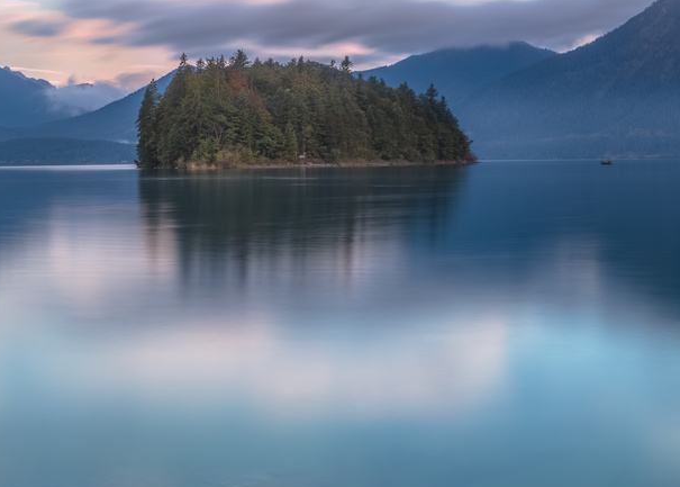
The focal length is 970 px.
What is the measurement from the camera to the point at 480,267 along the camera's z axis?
113 feet

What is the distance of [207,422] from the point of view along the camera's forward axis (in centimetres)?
1466

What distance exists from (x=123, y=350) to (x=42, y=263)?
17.5 m

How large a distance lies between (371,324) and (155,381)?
269 inches

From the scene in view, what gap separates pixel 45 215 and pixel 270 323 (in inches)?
1763

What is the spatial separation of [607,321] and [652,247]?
61.2 feet

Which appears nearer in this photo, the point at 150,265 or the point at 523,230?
the point at 150,265

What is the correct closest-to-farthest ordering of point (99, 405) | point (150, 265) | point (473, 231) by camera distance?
point (99, 405)
point (150, 265)
point (473, 231)

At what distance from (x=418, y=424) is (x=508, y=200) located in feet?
212

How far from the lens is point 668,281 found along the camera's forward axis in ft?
101

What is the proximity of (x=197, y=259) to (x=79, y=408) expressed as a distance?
2060cm

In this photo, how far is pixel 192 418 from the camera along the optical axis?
14879 mm

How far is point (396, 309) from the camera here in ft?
81.5

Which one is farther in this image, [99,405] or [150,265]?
[150,265]

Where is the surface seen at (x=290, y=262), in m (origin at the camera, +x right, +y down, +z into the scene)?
(-1.81, 0.72, 34.63)

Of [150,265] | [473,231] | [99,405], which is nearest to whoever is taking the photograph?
[99,405]

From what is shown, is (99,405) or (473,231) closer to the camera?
(99,405)

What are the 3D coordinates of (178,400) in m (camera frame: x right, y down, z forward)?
(-2.71, 2.63, 15.93)

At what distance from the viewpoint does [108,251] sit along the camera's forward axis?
39.8 metres

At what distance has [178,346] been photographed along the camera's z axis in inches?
803

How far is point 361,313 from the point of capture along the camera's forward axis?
2434cm

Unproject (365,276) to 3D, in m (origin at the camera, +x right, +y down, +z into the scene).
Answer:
(0.80, 1.09, 31.38)

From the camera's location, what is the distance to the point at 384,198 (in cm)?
7727
